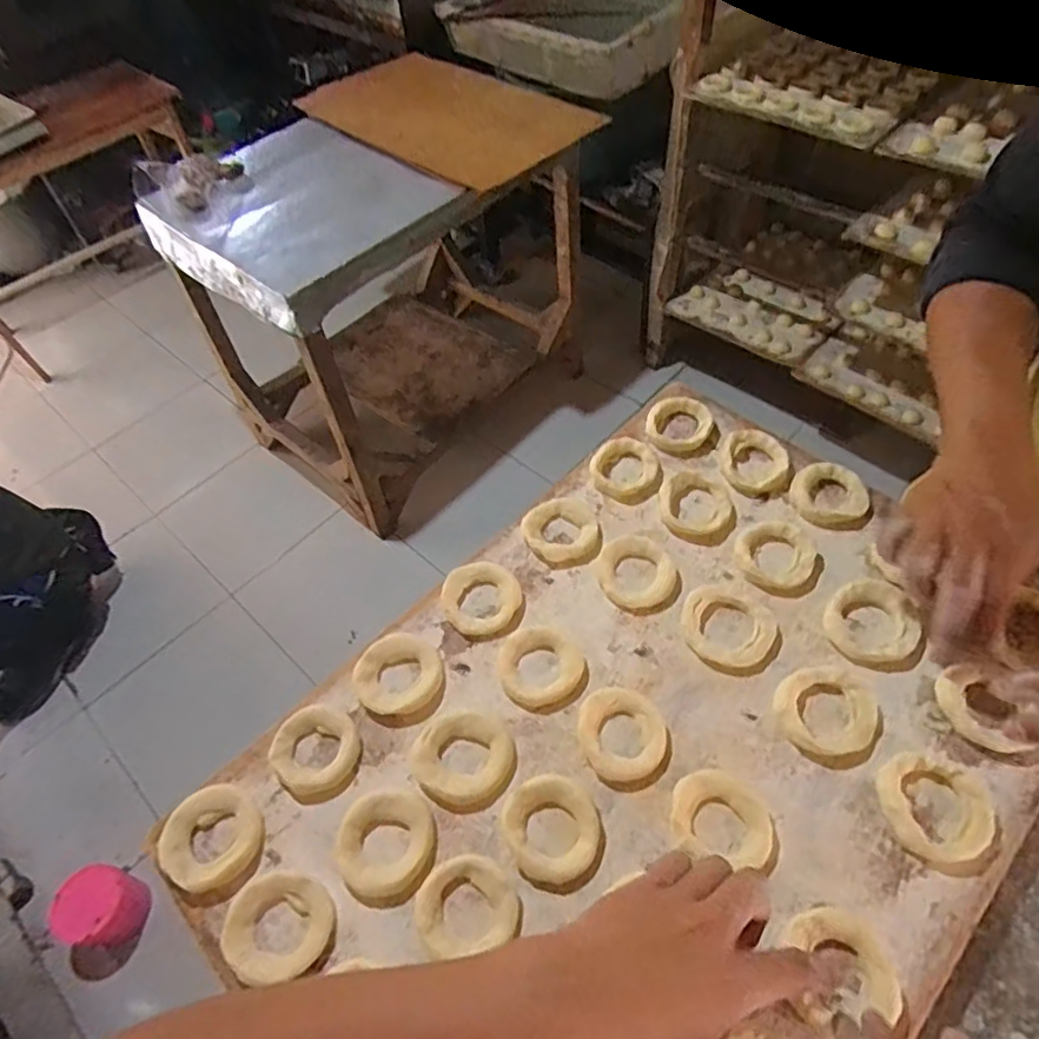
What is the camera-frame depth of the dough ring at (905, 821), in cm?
43.5
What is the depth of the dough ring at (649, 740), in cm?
48.1
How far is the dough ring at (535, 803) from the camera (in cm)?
45.0
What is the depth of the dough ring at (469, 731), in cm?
47.7
